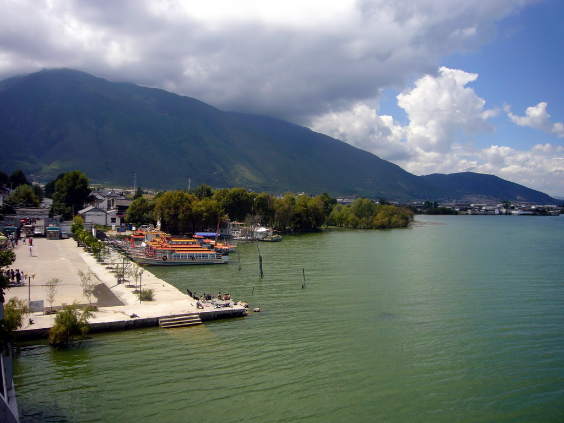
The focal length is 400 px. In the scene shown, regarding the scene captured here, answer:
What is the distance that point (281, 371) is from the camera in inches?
770

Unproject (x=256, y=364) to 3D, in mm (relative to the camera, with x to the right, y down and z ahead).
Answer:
(-1264, 7711, 20188)

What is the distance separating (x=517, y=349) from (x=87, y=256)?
44957mm

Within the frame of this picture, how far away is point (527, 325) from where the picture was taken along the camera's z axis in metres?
28.0

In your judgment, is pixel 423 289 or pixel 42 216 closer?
pixel 423 289

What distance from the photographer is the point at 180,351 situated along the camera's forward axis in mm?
21234

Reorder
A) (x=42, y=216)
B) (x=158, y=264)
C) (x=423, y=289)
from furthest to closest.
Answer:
(x=42, y=216)
(x=158, y=264)
(x=423, y=289)

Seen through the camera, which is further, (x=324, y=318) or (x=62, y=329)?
(x=324, y=318)

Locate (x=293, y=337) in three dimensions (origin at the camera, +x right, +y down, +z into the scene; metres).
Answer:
(0.68, 7.59, 24.12)

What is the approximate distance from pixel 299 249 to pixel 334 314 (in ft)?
122

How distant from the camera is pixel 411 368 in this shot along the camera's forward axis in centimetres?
2059

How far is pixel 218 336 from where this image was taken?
2383 centimetres

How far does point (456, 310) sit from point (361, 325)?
30.2 ft

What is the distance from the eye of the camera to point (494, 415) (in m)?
16.7

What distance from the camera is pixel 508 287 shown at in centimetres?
3909

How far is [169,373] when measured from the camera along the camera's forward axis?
18766 millimetres

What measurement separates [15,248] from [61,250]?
529 centimetres

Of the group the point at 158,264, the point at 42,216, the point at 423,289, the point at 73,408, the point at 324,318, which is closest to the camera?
the point at 73,408

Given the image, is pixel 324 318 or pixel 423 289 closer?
pixel 324 318

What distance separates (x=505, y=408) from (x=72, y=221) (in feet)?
248

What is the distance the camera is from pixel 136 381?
1798 centimetres

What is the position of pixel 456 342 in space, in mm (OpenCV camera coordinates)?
(10693, 7999, 24469)

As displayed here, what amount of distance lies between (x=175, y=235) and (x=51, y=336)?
2319 inches
